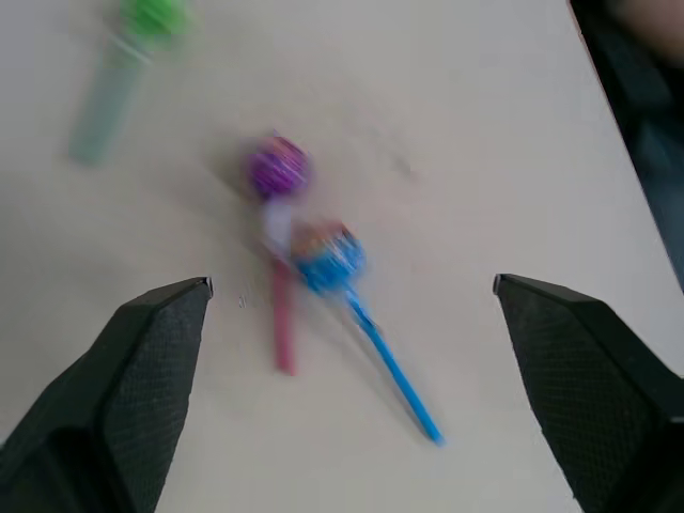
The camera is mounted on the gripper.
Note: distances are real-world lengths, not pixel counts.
dist pixel (560, 351) to pixel (574, 461)?
Answer:
19 millimeters.
Are the camera and pixel (104, 331) more than 32 millimeters apart?
a) No b) Yes
Answer:
b
Tell me which of pixel (545, 308) and pixel (354, 246) is more distant from the lens.
a) pixel (545, 308) b) pixel (354, 246)
Answer:
b
Pixel (560, 351) is less than 100 millimeters from camera, true?
a) No b) Yes
Answer:
b
Let me know the depth of pixel (574, 461).
a) 19 millimeters b) 73 millimeters c) 37 millimeters d) 141 millimeters
Answer:
b
Estimate the distance that separates pixel (542, 372) and pixel (104, 331).
a) 82 millimeters b) 40 millimeters c) 10 millimeters d) 20 millimeters
Answer:
a
